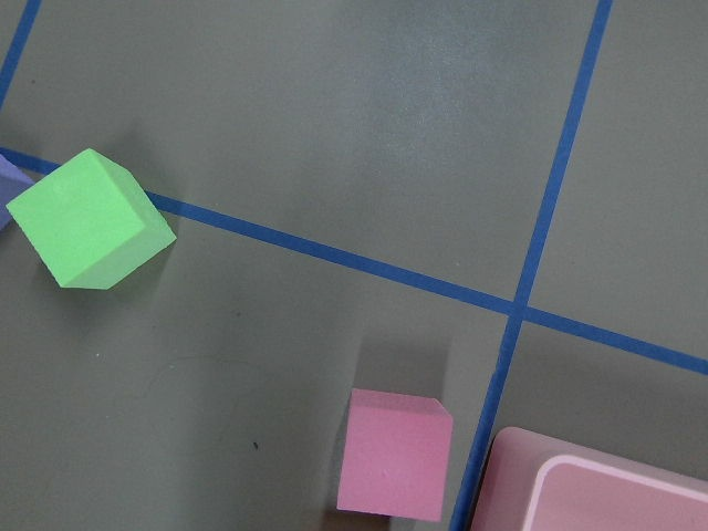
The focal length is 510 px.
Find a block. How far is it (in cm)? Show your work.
Location: (90, 220)
Edge pixels: (54, 171), (127, 274)
Size in pixels = √((127 - 54)² + (274 - 171)²) = 126 px
Physical size ≈ 8.0 cm
Depth = focal length · physical size / size in pixels = 510 · 8.0 / 126 = 32.4 cm
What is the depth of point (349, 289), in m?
0.359
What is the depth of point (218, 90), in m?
0.369
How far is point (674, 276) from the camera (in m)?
0.360
